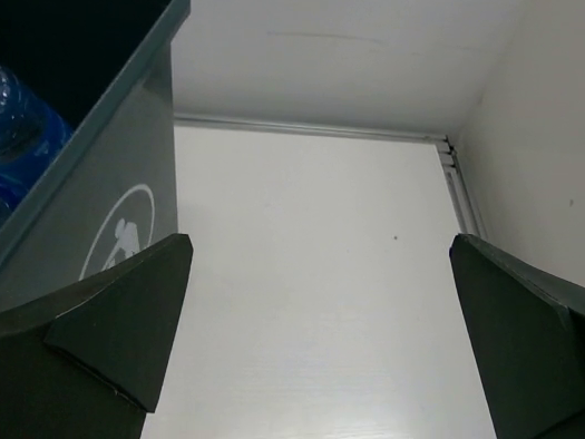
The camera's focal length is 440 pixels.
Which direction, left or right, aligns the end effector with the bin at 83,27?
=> For the bin at 83,27, it's left.
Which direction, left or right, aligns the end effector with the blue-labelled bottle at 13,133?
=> For the blue-labelled bottle at 13,133, it's left.
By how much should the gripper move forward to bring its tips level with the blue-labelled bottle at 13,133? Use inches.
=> Around 5.0 in forward.
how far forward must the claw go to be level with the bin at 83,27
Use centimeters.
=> Estimated 24.3 cm.
